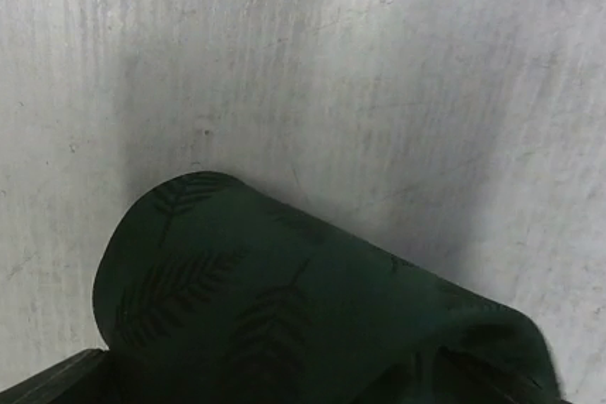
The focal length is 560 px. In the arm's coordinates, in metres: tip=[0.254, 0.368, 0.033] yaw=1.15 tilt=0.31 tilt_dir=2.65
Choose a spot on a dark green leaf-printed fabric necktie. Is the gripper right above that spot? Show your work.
Dark green leaf-printed fabric necktie: pixel (273, 342)
Where the gripper would land: (263, 299)
Gap right in the picture ≈ 0.001 m
Gap up in the picture ≈ 0.030 m (measured in the arm's xy plane; from this camera angle, the point appears below the landing spot)
Picture right, in the arm's axes = (cos(yaw), sin(yaw)) = (cos(1.15), sin(1.15)) = (0.408, 0.913)
Picture up, in the arm's axes = (-sin(yaw), cos(yaw)) = (-0.913, 0.408)
Move = gap right · picture right + gap up · picture up = 0.001 · (0.408, 0.913) + 0.030 · (-0.913, 0.408) = (-0.027, 0.013) m
Target = tip + move = (0.254, 0.368) + (-0.027, 0.013) = (0.227, 0.381) m
Length of the move = √((-0.027)² + 0.013²) = 0.030 m
Lined up (within 0.02 m)? 0.030 ≥ 0.02, so no
